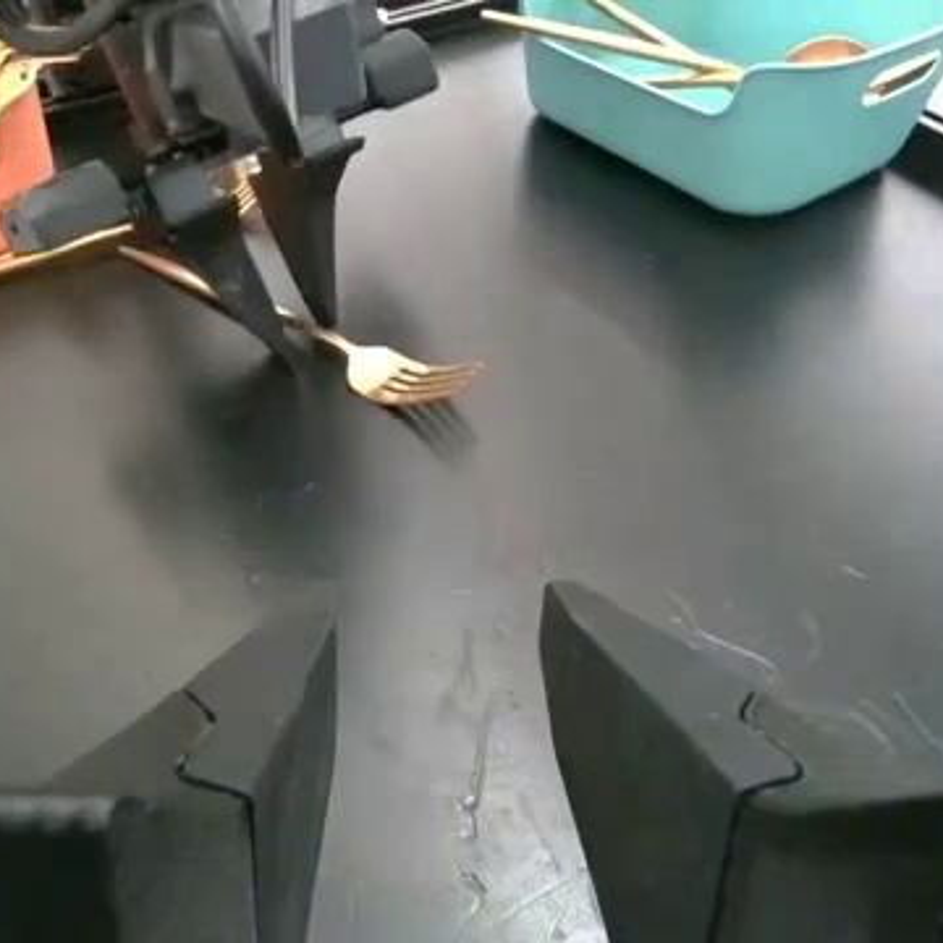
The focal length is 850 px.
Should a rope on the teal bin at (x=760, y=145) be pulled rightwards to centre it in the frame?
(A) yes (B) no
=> (B)
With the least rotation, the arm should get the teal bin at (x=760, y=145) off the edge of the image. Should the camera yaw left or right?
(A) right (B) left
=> (B)
